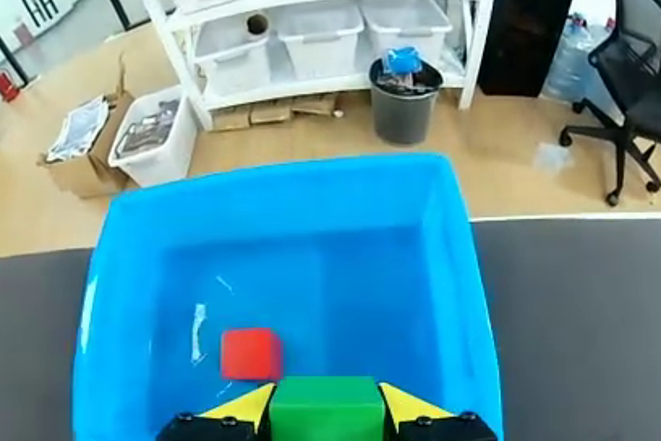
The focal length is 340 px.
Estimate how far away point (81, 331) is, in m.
0.158
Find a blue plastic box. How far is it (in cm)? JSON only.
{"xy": [345, 255], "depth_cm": 23.6}
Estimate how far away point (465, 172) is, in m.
1.149
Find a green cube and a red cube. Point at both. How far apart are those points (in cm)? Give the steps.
Green cube: at (326, 417), depth ≈ 9.2 cm
Red cube: at (251, 352), depth ≈ 18.4 cm
Offset in the image plane ≈ 4.6 cm
Depth offset = 18.4 − 9.2 = 9.2 cm
Distance = √(offset in the image plane² + depth offset²) = √(4.6² + 9.2²) = 10.3 cm
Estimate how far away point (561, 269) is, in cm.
22.3
